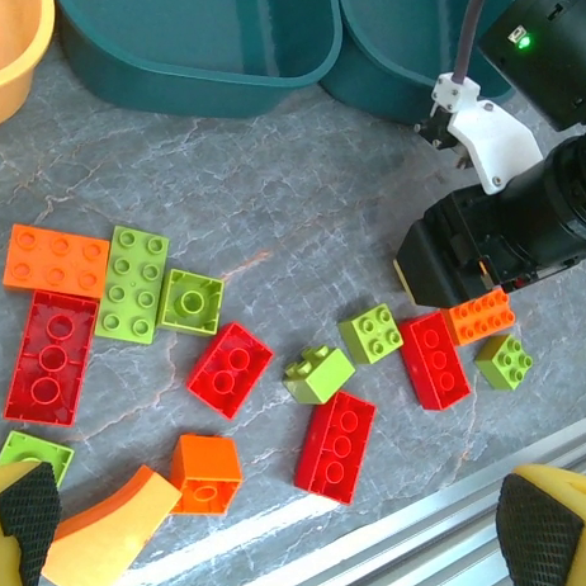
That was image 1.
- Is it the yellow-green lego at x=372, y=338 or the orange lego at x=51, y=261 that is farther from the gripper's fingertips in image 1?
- The yellow-green lego
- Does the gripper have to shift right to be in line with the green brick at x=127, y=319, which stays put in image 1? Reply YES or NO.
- NO
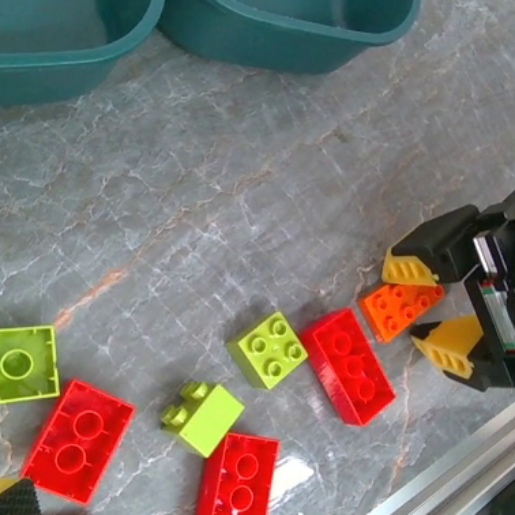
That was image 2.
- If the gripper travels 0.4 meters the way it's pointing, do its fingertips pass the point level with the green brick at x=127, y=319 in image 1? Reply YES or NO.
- YES
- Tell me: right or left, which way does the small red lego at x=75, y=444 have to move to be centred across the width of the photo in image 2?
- Right
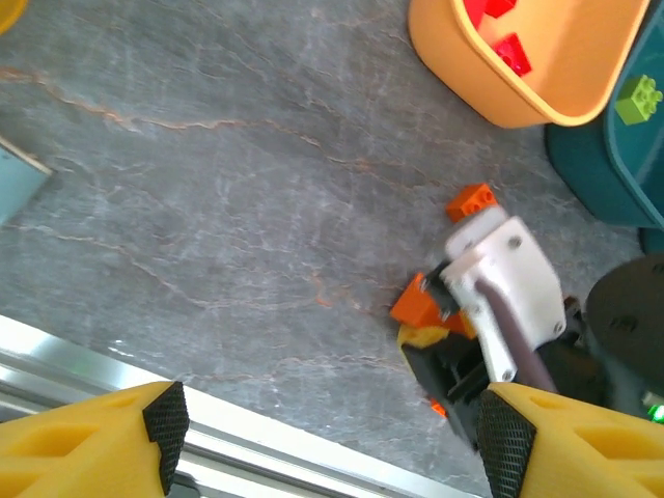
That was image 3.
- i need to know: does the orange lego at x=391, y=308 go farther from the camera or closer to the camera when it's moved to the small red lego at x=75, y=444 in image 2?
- Closer
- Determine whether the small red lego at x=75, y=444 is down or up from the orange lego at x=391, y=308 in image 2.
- Down
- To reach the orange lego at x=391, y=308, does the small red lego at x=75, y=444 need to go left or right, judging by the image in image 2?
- Right
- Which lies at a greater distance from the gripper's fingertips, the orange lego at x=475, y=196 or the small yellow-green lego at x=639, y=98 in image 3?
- The small yellow-green lego
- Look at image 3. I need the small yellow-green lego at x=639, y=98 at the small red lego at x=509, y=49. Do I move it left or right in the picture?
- Left
